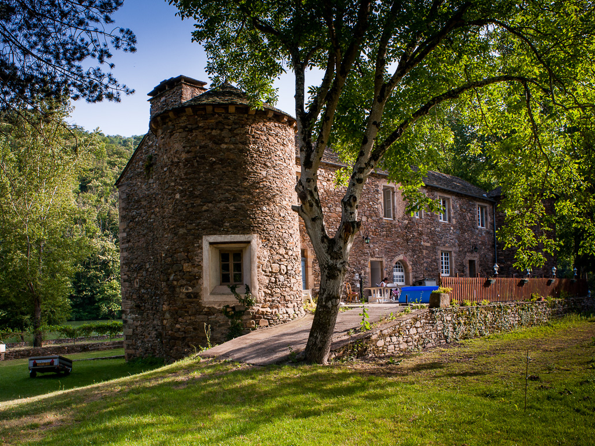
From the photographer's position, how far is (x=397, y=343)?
9635 mm

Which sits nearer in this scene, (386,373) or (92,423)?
(92,423)

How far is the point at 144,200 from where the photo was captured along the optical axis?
1466 centimetres

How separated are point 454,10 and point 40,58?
736 cm

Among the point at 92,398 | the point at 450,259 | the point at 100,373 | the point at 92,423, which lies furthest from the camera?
the point at 450,259

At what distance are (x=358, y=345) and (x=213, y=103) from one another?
7090mm

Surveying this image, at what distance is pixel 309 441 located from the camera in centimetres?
446

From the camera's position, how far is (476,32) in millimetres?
8413

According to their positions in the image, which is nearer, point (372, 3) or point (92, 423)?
point (92, 423)

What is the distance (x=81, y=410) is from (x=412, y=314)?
719 centimetres

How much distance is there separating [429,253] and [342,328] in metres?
13.2

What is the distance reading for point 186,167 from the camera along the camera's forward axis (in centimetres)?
1135

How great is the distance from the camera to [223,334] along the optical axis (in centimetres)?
1077

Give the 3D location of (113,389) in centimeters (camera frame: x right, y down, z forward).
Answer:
(-307, 278, 721)

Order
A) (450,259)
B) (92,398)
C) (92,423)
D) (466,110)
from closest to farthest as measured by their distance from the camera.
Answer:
1. (92,423)
2. (92,398)
3. (466,110)
4. (450,259)

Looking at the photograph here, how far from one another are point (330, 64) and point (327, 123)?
3.74ft

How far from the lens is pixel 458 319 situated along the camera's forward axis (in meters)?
11.6

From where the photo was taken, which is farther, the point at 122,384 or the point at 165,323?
the point at 165,323

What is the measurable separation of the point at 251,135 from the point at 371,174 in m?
8.19

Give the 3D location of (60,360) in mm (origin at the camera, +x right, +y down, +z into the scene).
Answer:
(-7381, 4296, 13507)

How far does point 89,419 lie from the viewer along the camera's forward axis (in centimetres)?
562

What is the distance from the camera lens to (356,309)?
40.6 ft

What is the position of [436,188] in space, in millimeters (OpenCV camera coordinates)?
(7129, -1776, 21904)
